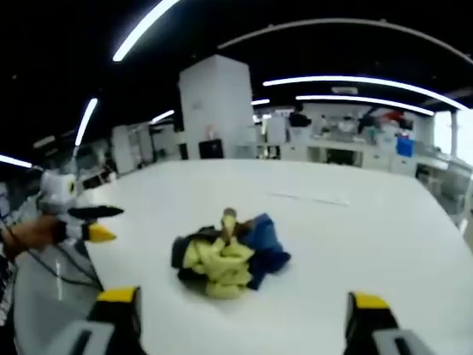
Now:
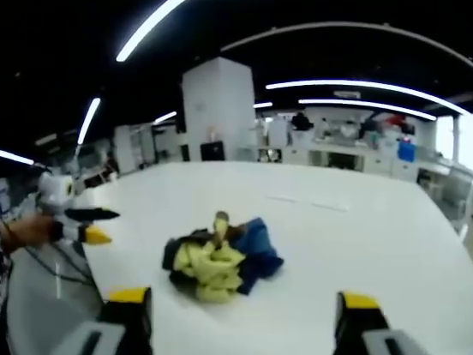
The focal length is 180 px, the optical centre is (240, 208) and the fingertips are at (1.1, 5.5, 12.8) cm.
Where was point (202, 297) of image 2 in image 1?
[212, 293]
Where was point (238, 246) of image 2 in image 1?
[247, 242]
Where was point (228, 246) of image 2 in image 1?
[236, 242]
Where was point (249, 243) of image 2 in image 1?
[257, 239]
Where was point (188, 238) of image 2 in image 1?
[196, 236]
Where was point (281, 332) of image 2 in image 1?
[291, 326]
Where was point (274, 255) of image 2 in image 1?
[281, 250]
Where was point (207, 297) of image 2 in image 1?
[218, 294]
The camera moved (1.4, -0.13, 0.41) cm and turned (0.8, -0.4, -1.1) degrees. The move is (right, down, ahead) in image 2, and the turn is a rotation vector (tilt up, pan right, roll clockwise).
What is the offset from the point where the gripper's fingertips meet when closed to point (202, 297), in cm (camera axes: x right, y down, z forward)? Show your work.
In image 1: (212, 293)
Lens distortion: too large to triangulate
Estimated depth ≈ 24.7 cm
Right of the camera ≈ -5.8 cm
Down from the camera ≈ 13.6 cm
Offset = (right, down, depth) - fingertips = (-5.8, 13.6, 24.7) - (1.1, 5.5, 12.8) = (-6.9, 8.1, 11.9) cm
Between the fingers? no
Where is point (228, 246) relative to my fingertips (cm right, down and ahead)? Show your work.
In image 1: (236, 242)
Lens distortion: small
With the camera's turn undone = (236, 242) rotated by (-0.8, 0.4, 1.1) degrees = (237, 245)
Parallax in x = 237 - 228 = 9 px, too small to triangulate
Estimated depth ≈ 28.9 cm
Right of the camera ≈ -2.0 cm
Down from the camera ≈ 6.3 cm
Offset = (right, down, depth) - fingertips = (-2.0, 6.3, 28.9) - (1.1, 5.5, 12.8) = (-3.1, 0.8, 16.1) cm
Between the fingers? no
